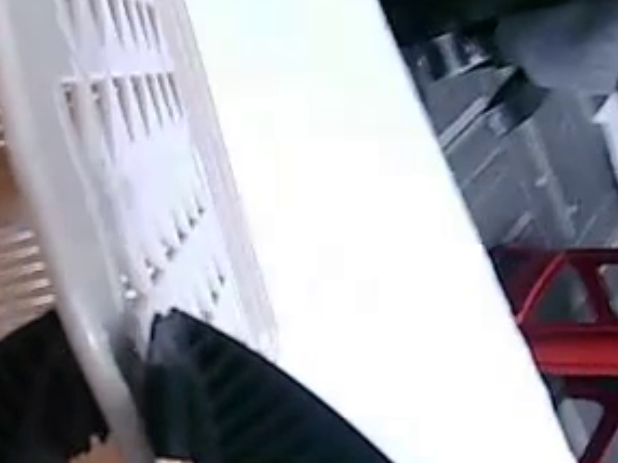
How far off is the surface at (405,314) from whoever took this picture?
41.0 centimetres.
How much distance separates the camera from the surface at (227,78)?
35.2 centimetres.
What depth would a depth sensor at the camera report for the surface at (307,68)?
38.6 centimetres.
